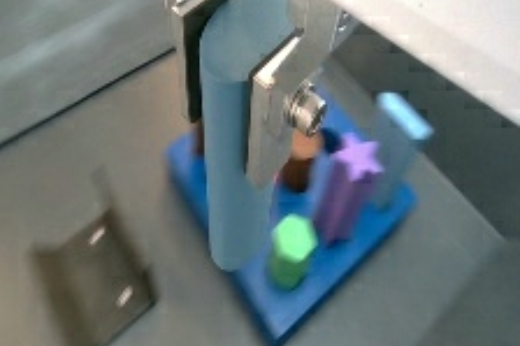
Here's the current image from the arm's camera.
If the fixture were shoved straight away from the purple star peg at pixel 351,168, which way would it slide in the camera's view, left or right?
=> left
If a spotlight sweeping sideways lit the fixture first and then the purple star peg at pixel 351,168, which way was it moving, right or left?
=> right
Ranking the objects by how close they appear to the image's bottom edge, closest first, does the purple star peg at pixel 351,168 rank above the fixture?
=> no
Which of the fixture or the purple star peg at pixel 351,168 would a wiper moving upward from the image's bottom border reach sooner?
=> the fixture
